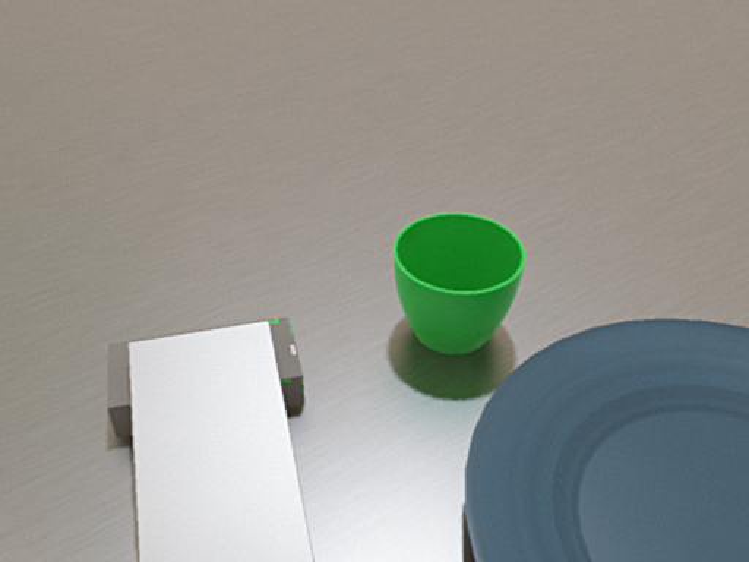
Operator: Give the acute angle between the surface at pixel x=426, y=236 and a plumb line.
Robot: 5 degrees
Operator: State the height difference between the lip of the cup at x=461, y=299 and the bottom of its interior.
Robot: 3.3 centimeters
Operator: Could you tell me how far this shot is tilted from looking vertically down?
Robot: 50 degrees
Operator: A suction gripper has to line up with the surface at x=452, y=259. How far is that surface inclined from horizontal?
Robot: 76 degrees
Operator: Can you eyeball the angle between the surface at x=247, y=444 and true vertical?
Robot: 80 degrees
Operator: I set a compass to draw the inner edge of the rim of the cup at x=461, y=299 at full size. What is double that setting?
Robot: 4.5 centimeters
